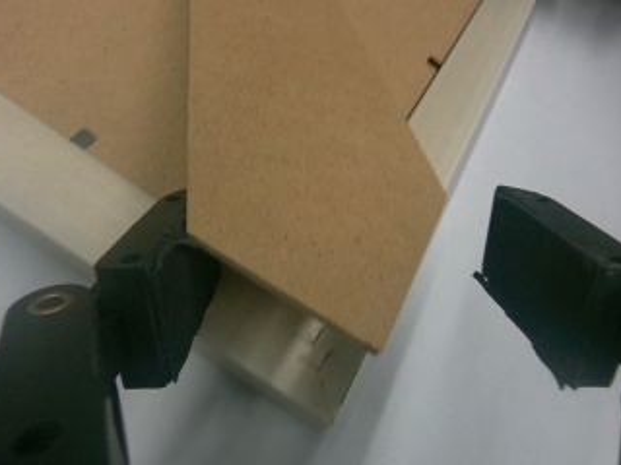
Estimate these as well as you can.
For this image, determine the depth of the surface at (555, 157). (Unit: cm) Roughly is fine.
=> 20 cm
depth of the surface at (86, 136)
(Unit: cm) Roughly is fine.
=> 12 cm
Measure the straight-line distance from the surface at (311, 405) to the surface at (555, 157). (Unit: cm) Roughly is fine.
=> 17 cm
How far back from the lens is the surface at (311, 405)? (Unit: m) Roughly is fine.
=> 0.10 m
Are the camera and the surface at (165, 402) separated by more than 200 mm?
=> no
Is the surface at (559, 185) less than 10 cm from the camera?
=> no
